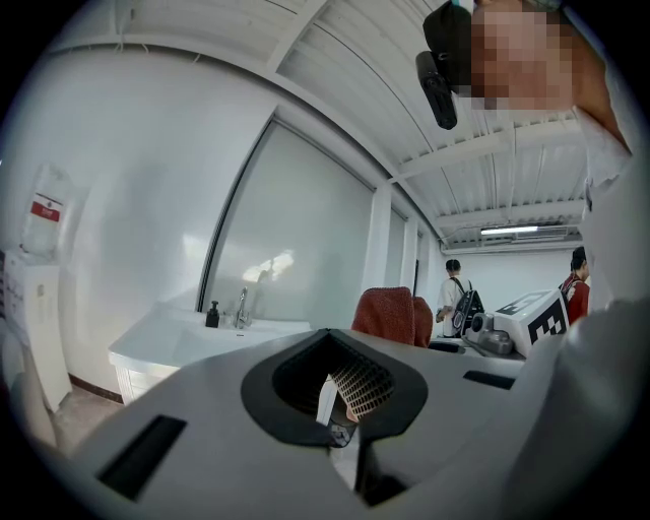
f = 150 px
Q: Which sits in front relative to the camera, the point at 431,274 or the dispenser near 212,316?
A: Of the point at 431,274 and the dispenser near 212,316, the shallower in depth is the dispenser near 212,316.
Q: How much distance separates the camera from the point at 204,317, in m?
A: Relative to the camera, the point at 204,317 sits at a depth of 0.718 meters.
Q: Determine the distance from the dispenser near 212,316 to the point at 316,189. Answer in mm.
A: The straight-line distance between the dispenser near 212,316 and the point at 316,189 is 1382 millimeters.
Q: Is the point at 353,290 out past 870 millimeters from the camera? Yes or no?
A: Yes
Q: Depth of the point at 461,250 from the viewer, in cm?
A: The z-distance from the camera to the point at 461,250 is 348.3 centimeters.
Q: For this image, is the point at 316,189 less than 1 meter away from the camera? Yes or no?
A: No
